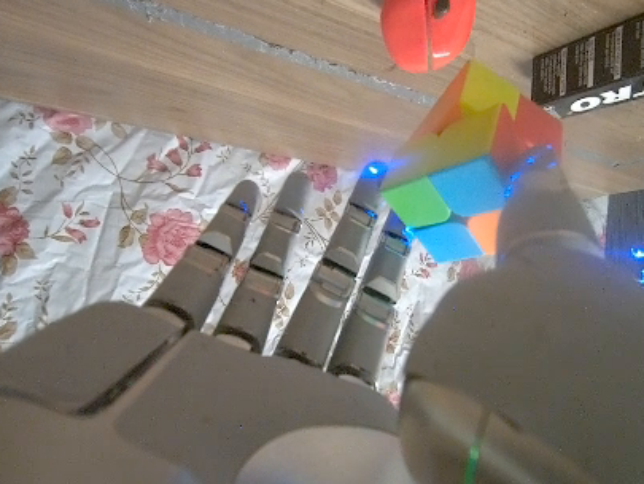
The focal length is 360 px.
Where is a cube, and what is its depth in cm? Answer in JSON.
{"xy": [471, 163], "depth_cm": 11.3}
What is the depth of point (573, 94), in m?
0.295
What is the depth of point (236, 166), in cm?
56.3
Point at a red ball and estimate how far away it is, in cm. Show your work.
Pixel: (430, 19)
Edge pixels: (380, 23), (473, 23)
Span in the image = 473 - 380 = 93 px
True span ≈ 5.7 cm
Depth = focal length · true span / span in the image = 360 · 5.7 / 93 = 22.1 cm
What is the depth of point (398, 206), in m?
0.140
